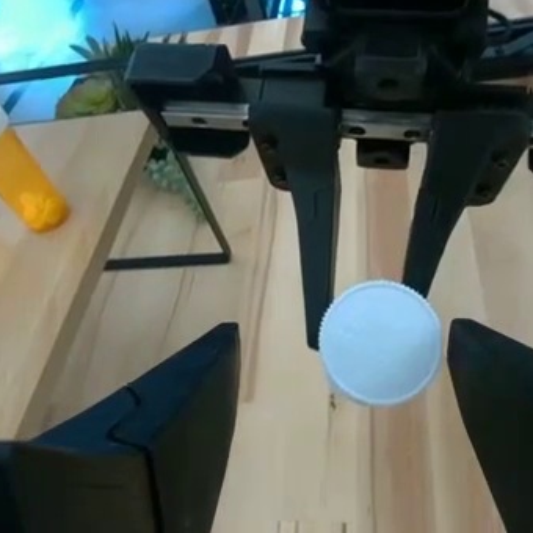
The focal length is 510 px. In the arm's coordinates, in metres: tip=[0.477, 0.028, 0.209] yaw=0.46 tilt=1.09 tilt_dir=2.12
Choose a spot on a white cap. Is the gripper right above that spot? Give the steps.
White cap: pixel (380, 329)
Spot straight below the gripper: (343, 344)
Offset right in the image: about 0.008 m
Offset up in the image: about 0.001 m
Image right, in the arm's axes = (cos(yaw), sin(yaw)) = (cos(0.46), sin(0.46)) = (0.896, 0.444)
Image up, in the arm's axes = (-sin(yaw), cos(yaw)) = (-0.444, 0.896)
Move = offset right * image right + offset up * image up = 0.008 * (0.896, 0.444) + 0.001 * (-0.444, 0.896) = (0.007, 0.004) m
Goal = tip + move = (0.477, 0.028) + (0.007, 0.004) = (0.484, 0.032) m
Length of the move = sqrt(0.007^2 + 0.004^2) = 0.008 m
Lined up (within 0.02 m)? 0.008 < 0.02, so yes
